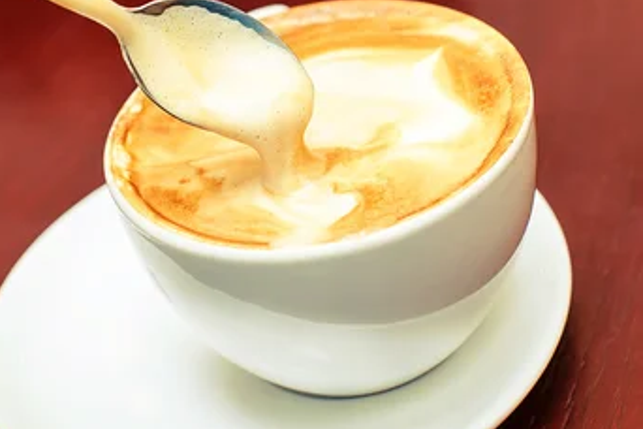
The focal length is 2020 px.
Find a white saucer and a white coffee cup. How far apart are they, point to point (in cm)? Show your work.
White saucer: at (217, 416), depth ≈ 52.7 cm
White coffee cup: at (350, 285), depth ≈ 48.8 cm
Difference in the image plane ≈ 5.1 cm
Depth difference = 52.7 - 48.8 = 3.9 cm
Straight-line distance = √(difference in the image plane² + depth difference²) = √(5.1² + 3.9²) = 6.4 cm
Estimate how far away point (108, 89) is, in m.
0.685
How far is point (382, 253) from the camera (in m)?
0.484
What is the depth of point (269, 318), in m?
0.497
